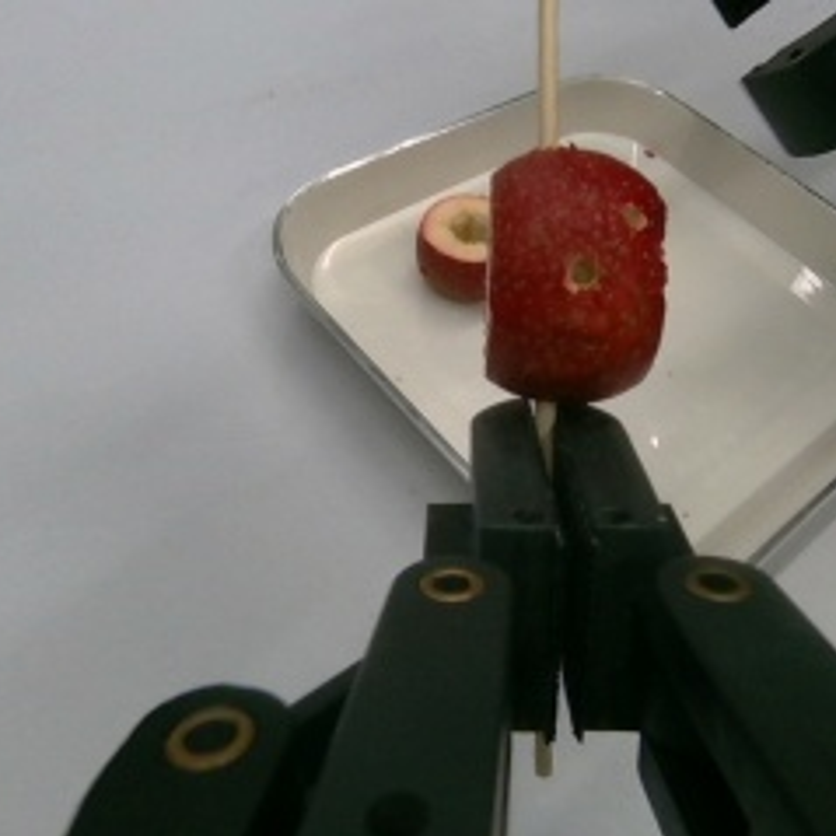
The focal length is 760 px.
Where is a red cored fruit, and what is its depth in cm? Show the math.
Position in the image: (578, 267)
Opposite edges: (577, 148), (577, 400)
Size in the image = 400 − 148 = 252 px
True size ≈ 3.1 cm
Distance from the camera = focal length × true size / size in the image = 760 × 3.1 / 252 = 9.3 cm
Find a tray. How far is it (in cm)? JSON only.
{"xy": [813, 337], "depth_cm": 22.0}
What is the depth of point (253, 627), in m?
0.158
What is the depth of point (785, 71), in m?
0.151
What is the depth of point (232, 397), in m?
0.190
